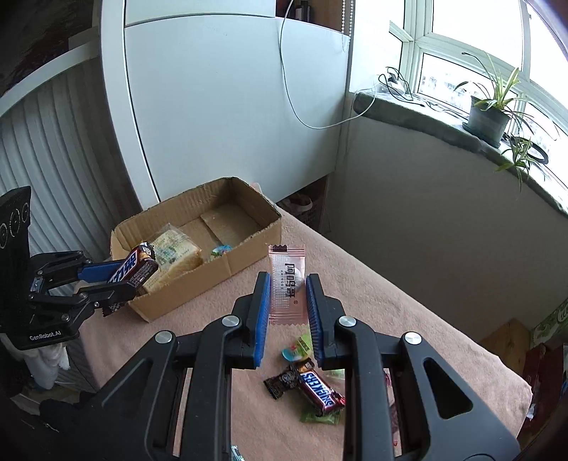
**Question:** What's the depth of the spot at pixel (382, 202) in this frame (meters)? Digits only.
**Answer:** 0.719

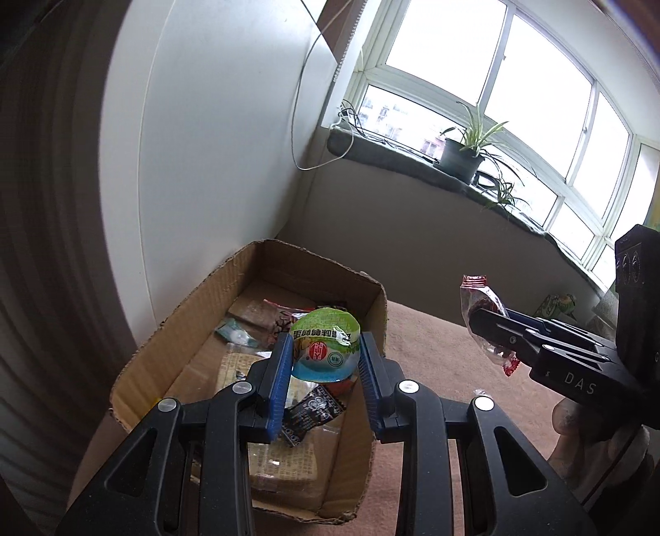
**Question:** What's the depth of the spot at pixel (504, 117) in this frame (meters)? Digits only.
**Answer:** 1.047

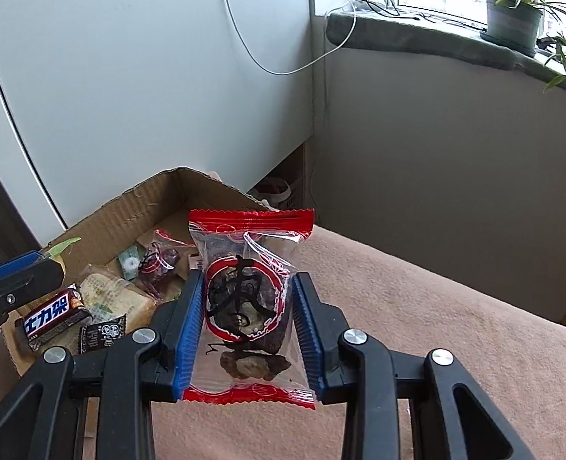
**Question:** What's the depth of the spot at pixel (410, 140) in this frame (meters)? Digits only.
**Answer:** 0.626

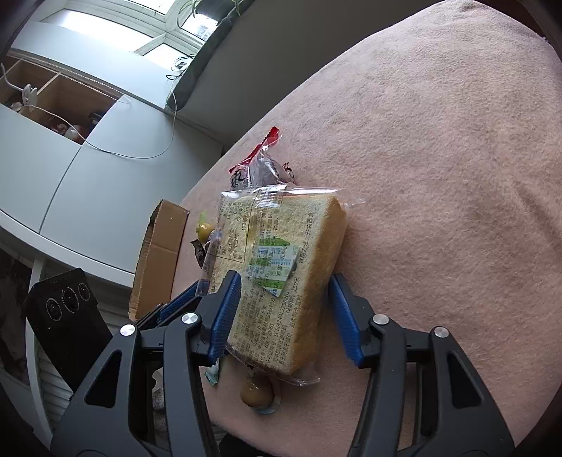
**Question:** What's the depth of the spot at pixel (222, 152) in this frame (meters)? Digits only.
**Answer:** 0.898

